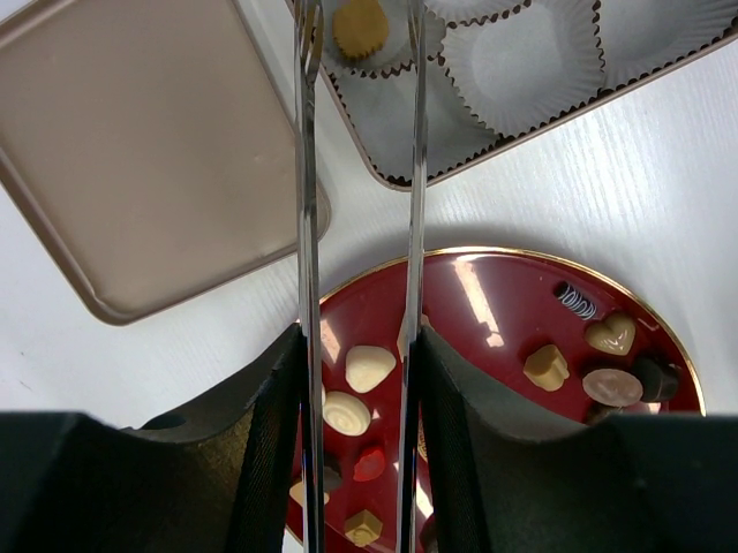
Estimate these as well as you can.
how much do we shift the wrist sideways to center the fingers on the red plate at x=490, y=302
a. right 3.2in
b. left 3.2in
a. right 3.2in
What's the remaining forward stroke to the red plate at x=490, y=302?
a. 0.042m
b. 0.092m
b. 0.092m
